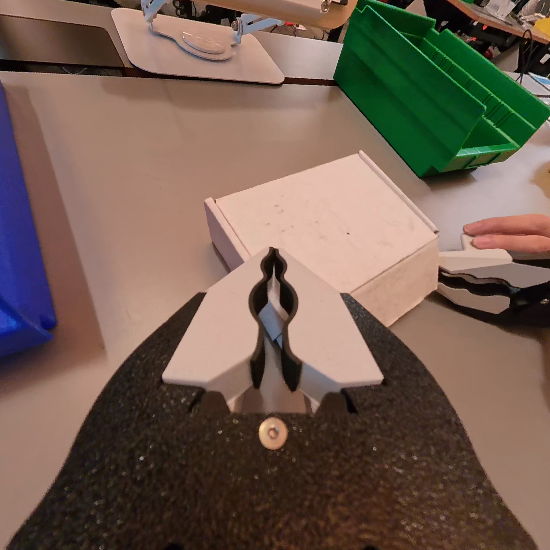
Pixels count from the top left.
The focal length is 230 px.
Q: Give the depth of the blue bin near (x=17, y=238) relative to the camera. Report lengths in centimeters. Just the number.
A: 13
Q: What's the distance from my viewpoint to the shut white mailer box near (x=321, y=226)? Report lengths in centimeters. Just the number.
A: 17
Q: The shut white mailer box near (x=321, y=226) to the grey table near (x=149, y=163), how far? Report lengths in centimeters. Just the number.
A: 18
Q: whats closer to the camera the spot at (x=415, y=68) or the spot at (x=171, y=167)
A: spot at (x=171, y=167)
